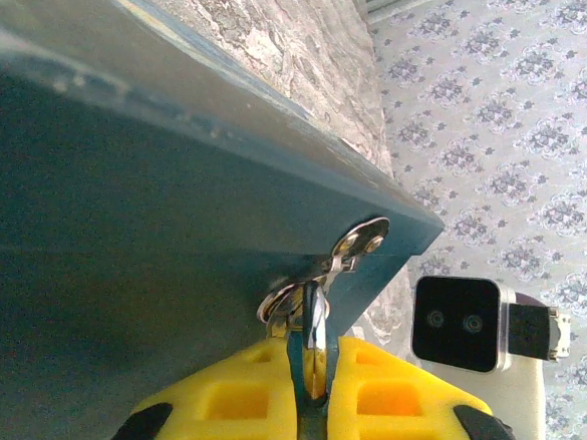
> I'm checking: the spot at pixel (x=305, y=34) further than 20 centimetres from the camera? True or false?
true
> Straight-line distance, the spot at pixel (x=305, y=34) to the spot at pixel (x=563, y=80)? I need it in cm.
41.6 centimetres
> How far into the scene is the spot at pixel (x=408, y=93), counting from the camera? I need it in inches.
26.6 inches
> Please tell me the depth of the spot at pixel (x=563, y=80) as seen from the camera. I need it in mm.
562 millimetres
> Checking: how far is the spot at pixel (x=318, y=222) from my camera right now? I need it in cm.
7.1 centimetres
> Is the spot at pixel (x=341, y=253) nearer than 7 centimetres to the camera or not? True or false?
false
